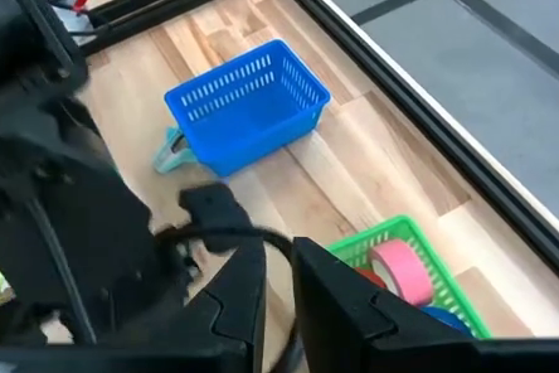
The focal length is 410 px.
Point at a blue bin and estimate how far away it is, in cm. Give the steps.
Position in the image: (247, 107)
Opposite edges: (228, 62), (274, 149)
Apparent size = √((274 − 228)² + (149 − 62)²) = 98 px
Real size ≈ 11.8 cm
Depth = focal length × real size / apparent size = 410 × 11.8 / 98 = 49.4 cm
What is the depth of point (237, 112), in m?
0.508
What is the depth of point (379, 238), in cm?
35.5
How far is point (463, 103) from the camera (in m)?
1.557
